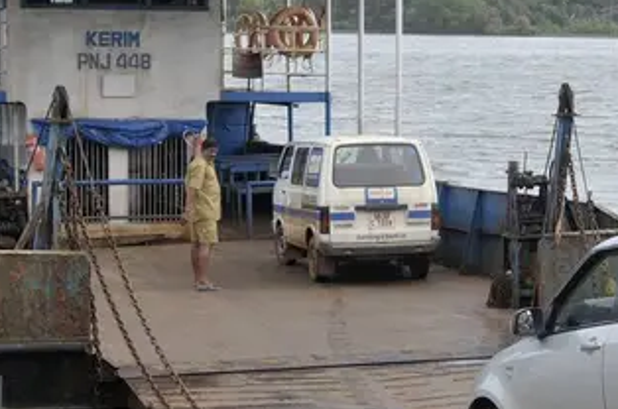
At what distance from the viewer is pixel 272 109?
232 feet

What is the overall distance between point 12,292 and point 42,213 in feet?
2.26

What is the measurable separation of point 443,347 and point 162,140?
8456 mm

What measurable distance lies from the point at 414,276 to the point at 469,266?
0.97 meters

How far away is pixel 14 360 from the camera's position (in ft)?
40.6

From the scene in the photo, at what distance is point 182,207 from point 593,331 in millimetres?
13638

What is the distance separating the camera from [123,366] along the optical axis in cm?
1234

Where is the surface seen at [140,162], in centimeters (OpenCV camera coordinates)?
(-214, -54, 2118)

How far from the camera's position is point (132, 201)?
21.1 metres

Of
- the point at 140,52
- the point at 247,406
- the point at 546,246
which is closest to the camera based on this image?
the point at 247,406

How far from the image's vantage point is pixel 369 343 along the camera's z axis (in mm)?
13658

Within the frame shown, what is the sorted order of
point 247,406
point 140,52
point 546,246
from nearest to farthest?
point 247,406, point 546,246, point 140,52

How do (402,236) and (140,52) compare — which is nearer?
(402,236)

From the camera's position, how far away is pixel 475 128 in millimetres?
62916

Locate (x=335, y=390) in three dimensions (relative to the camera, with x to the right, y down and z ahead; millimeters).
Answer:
(193, 1346, 12066)

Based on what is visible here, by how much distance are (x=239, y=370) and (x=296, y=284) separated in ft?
15.2

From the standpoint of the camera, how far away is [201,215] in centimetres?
1634

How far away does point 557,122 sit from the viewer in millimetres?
14956

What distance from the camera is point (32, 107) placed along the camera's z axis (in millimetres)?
21235

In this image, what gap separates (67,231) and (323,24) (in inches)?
435

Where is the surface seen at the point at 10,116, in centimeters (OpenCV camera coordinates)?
(-410, -121, 2298)

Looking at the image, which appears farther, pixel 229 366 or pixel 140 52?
pixel 140 52
